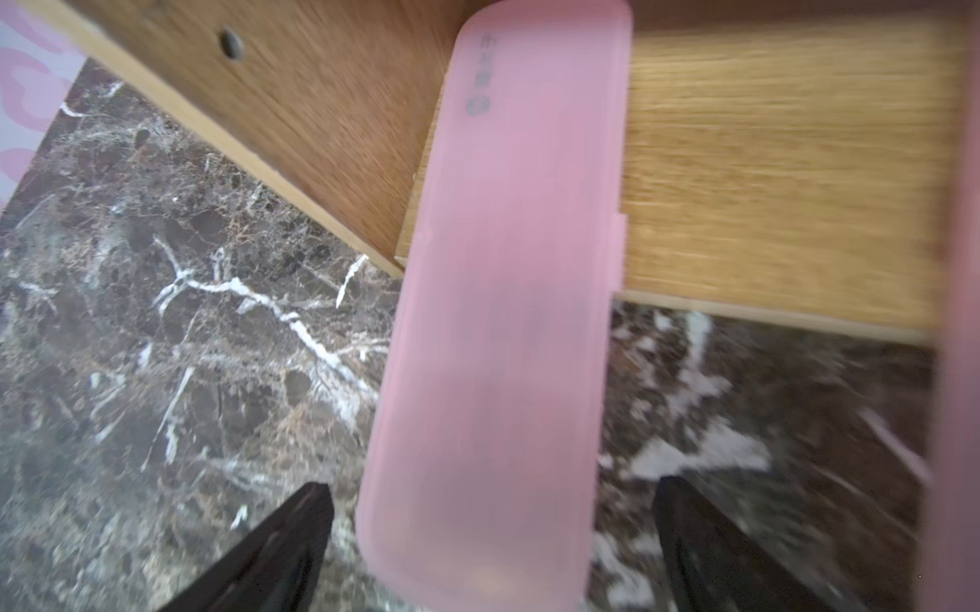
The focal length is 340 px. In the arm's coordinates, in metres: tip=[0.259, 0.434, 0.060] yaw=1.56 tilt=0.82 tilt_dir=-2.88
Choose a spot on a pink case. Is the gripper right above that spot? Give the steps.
Pink case: pixel (474, 508)
Going straight down, the gripper lands at: (496, 497)
Error right in the image ~ -0.007 m
Error up in the image ~ -0.003 m
Image right, in the arm's axes = (cos(yaw), sin(yaw)) = (cos(1.56), sin(1.56)) = (0.011, 1.000)
Image up, in the arm's axes = (-sin(yaw), cos(yaw)) = (-1.000, 0.011)
Move = error right * image right + error up * image up = -0.007 * (0.011, 1.000) + (-0.003) * (-1.000, 0.011) = (0.003, -0.007) m
Goal = tip + move = (0.259, 0.434) + (0.003, -0.007) = (0.262, 0.427) m
Length of the move = sqrt(0.003**2 + (-0.007)**2) = 0.008 m
Lined up (within 0.02 m)? 0.008 < 0.02, so yes
